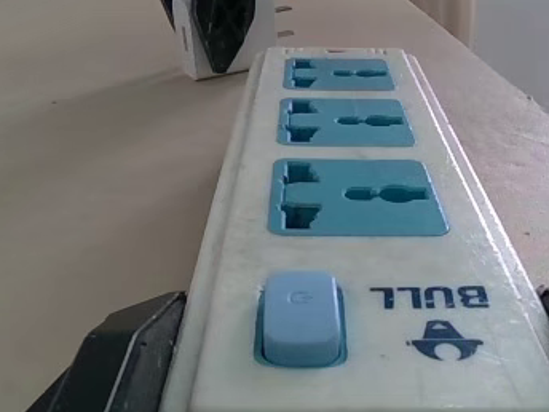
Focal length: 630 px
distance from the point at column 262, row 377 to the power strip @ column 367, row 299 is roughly 0.02 meters
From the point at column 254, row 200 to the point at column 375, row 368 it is 0.05 meters.
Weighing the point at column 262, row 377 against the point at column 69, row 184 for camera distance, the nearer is the point at column 262, row 377.
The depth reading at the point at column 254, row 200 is 0.13 meters.
